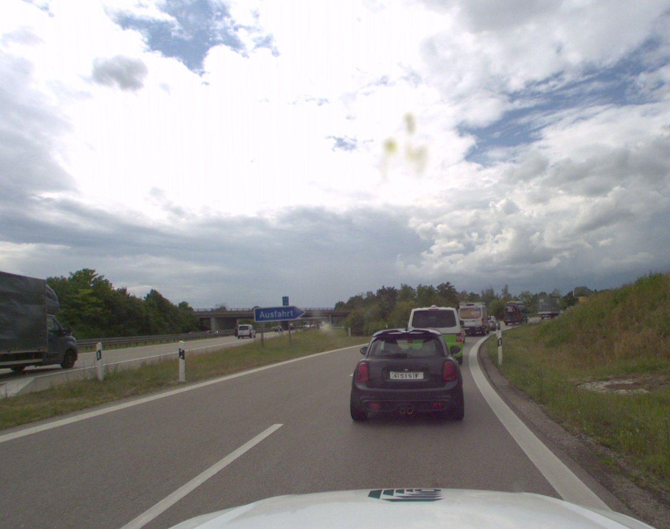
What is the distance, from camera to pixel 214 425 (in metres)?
6.86

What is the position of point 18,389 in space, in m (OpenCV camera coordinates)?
(-7.91, 3.21, 12.32)

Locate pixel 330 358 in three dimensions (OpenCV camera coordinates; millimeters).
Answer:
(-85, 3810, 17951)

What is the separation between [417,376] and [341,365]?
9.34 m

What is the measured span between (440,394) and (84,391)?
29.0ft

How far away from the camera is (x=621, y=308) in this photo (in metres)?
17.2

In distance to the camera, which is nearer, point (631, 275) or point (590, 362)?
point (590, 362)

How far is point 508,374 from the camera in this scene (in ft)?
36.9

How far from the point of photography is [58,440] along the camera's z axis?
6406mm

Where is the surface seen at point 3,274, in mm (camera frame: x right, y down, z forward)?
(-10042, 434, 15508)

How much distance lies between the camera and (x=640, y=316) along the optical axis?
1430 cm

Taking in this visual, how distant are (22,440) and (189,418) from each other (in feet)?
6.89

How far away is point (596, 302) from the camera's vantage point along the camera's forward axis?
76.8ft

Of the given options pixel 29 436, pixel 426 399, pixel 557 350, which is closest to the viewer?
pixel 426 399

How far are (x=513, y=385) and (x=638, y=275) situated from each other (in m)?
17.2

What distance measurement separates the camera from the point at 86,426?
7.10 m

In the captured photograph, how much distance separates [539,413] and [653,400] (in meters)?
2.10

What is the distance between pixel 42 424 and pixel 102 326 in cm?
8000

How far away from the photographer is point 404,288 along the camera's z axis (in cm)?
7470

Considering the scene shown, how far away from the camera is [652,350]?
35.2ft

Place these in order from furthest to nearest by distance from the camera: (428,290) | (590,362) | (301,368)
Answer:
1. (428,290)
2. (301,368)
3. (590,362)

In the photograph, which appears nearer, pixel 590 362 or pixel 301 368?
pixel 590 362

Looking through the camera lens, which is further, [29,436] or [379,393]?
[29,436]
